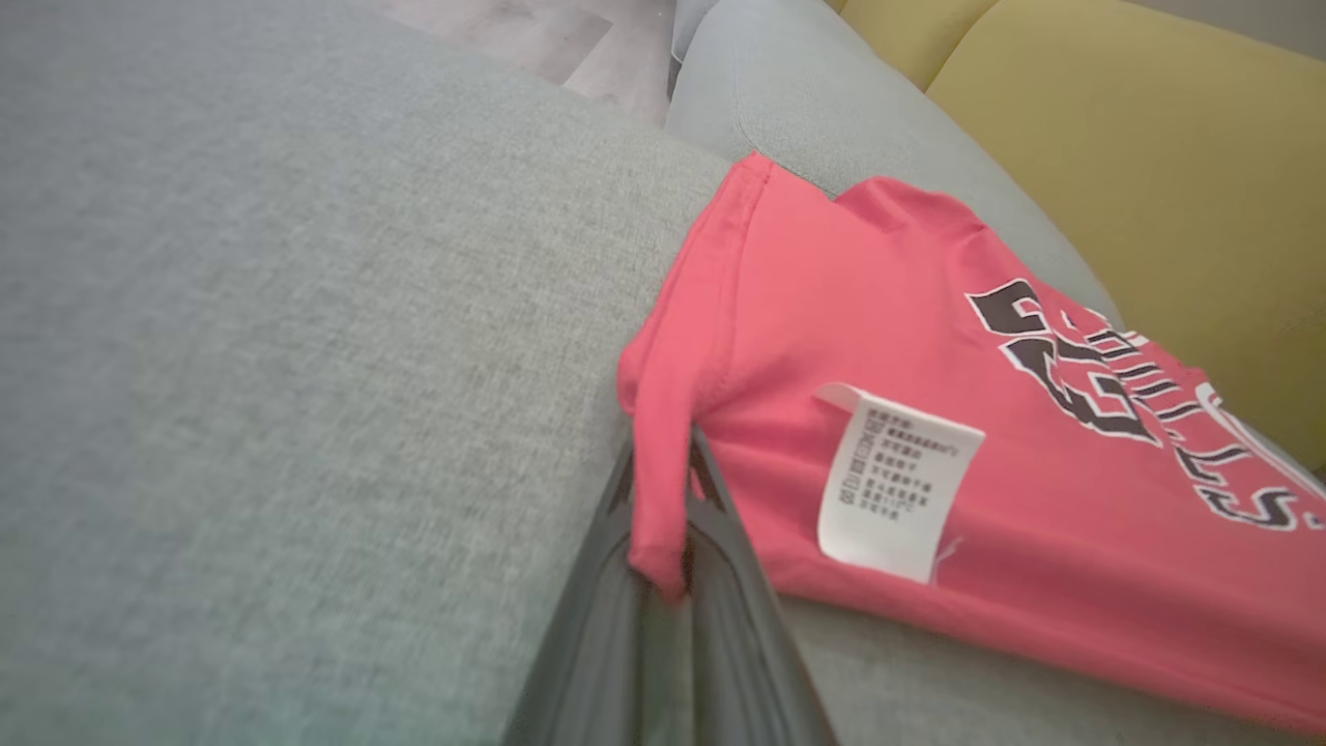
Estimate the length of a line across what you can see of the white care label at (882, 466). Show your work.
True size ≈ 3.5 cm
Opposite edges: (849, 563), (903, 405)
Size in pixels = √((903 − 849)² + (563 − 405)²) = 167 px
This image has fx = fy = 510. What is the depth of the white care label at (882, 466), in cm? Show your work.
Distance = focal length × true size / size in pixels = 510 × 3.5 / 167 = 10.7 cm
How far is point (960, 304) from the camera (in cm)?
22.8
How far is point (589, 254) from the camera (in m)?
0.152
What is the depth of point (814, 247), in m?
0.198
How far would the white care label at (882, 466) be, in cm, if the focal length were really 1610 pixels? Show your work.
Distance = focal length × true size / size in pixels = 1610 × 3.5 / 167 = 33.7 cm
